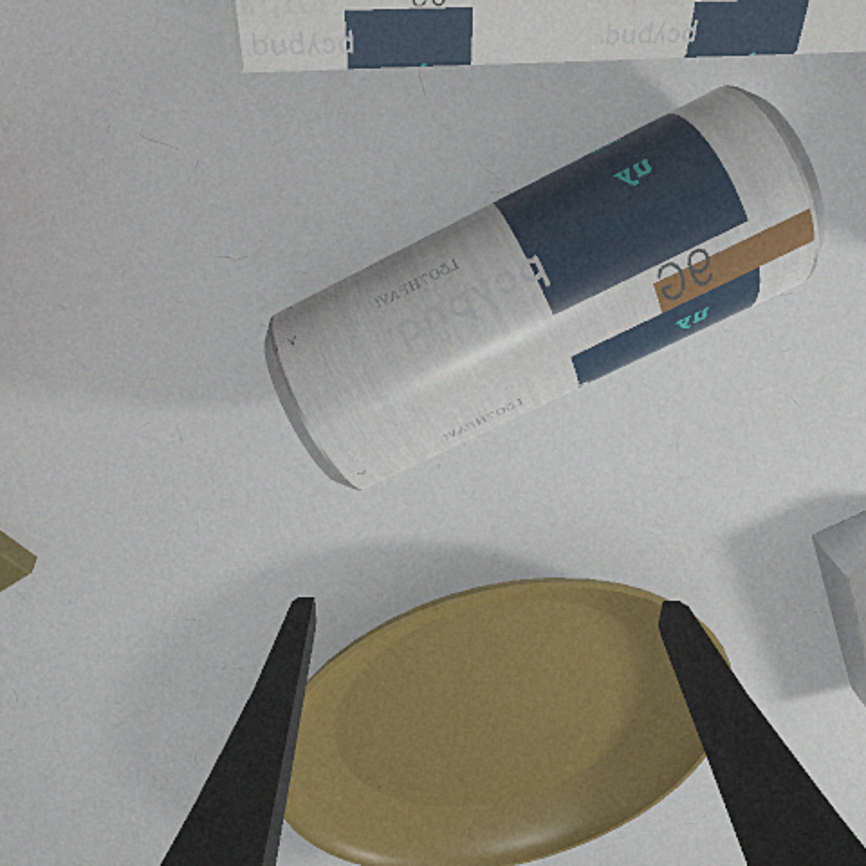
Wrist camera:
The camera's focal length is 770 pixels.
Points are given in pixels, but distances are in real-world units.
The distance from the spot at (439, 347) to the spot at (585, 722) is 24cm.
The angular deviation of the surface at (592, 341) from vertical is 83 deg.
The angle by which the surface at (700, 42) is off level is 0 deg.
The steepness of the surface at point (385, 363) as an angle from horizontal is 33 deg.
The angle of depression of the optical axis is 54 deg.
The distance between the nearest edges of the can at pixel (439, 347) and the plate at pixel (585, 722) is 7cm.
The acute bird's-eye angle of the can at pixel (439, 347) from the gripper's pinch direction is 26 deg.
